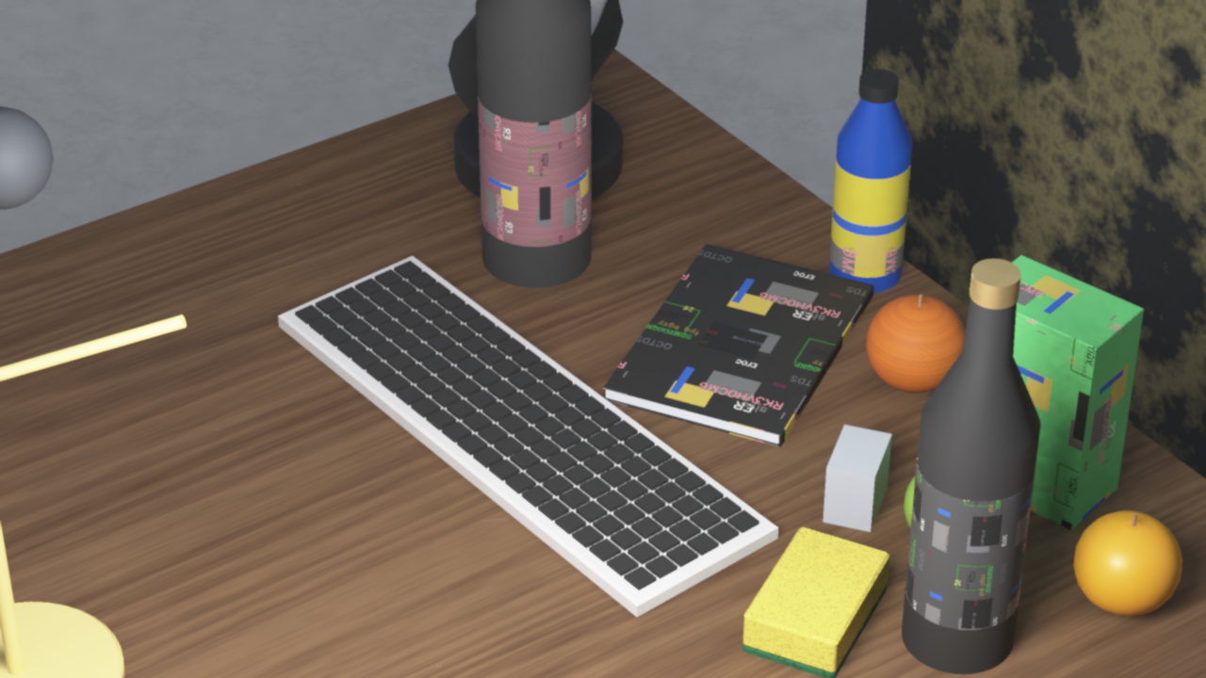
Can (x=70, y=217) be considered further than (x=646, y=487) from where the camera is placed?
Yes

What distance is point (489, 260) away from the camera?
2197mm

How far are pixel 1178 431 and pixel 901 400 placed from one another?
21.53 inches

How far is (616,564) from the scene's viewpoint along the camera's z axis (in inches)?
74.56

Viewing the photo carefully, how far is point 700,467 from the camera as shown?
6.582ft

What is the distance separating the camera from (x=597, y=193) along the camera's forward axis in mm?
2286

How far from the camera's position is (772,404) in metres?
2.048

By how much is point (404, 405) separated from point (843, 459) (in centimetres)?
33.7

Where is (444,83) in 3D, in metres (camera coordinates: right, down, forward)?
(-0.234, -0.378, 4.054)

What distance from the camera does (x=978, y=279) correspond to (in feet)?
5.502

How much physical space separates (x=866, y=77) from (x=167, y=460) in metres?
0.603

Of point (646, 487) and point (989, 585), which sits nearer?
point (989, 585)

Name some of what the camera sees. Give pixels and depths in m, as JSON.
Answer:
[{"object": "keyboard", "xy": [529, 434], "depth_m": 2.010}, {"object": "sponge", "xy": [816, 603], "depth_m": 1.837}]

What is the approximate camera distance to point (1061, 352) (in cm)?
187.6

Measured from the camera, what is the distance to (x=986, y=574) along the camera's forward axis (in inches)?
70.07

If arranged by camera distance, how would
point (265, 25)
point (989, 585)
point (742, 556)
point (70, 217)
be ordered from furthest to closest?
point (265, 25) > point (70, 217) > point (742, 556) > point (989, 585)

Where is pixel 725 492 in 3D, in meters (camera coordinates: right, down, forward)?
(0.088, 0.109, 1.962)

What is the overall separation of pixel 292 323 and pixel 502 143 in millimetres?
214
